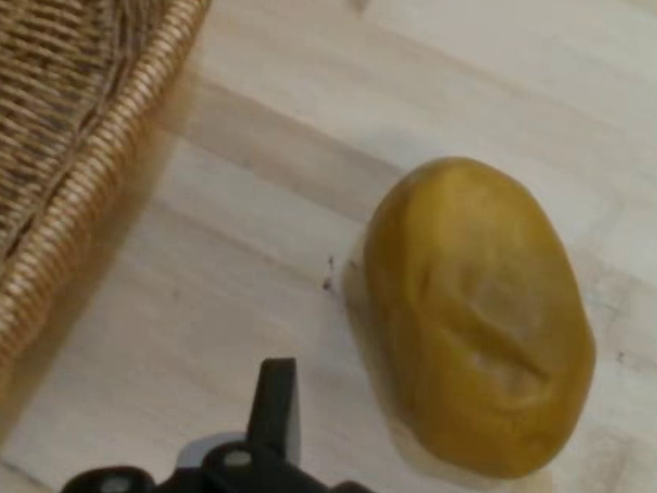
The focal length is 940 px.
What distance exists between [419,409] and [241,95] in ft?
0.434

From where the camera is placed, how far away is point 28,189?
314 mm

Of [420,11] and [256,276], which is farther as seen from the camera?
[420,11]

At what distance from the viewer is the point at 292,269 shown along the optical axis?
310mm

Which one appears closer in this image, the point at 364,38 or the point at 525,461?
the point at 525,461

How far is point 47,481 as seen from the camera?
28.8cm

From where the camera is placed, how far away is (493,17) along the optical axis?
0.340 meters

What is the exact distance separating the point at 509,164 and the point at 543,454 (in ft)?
0.352

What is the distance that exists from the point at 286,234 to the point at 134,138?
0.078 m

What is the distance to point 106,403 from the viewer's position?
11.65 inches

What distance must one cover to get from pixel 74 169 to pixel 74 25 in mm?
114

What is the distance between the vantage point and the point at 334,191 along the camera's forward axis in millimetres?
319

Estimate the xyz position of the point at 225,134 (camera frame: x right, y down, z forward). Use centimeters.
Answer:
(-3.6, -3.9, 32.7)

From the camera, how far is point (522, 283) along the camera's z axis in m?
0.255

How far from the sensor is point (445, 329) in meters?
0.252

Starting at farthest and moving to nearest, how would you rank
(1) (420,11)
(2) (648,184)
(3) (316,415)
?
(1) (420,11)
(2) (648,184)
(3) (316,415)

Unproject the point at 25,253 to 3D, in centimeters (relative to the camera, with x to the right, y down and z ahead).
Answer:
(-7.4, 0.2, 23.3)

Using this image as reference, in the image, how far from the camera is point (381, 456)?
28.9 cm

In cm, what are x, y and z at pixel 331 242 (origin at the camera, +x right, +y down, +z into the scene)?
(0.1, -0.1, 31.3)

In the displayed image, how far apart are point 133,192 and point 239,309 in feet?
0.183

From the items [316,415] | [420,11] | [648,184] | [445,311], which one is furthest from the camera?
[420,11]

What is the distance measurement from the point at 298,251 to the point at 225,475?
7.43 inches

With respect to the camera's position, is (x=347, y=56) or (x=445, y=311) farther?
(x=347, y=56)
